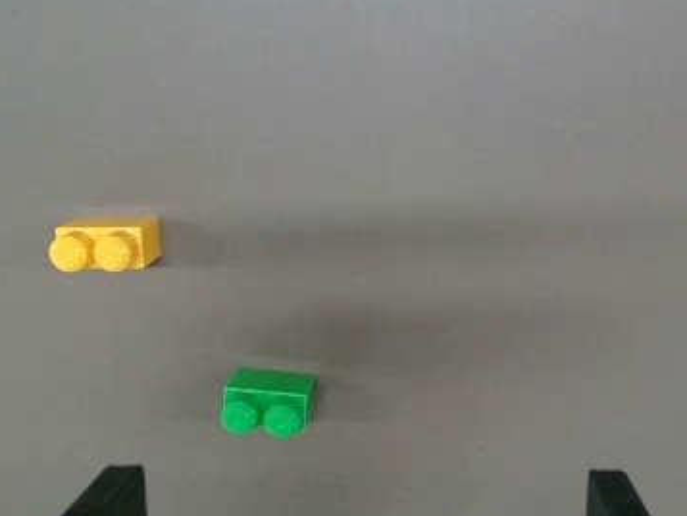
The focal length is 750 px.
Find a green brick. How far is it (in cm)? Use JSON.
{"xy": [268, 403], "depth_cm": 55.4}
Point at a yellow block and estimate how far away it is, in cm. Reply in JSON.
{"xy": [102, 249], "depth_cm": 52.1}
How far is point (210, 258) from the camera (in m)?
0.573
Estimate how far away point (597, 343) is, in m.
0.588
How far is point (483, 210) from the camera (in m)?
0.567
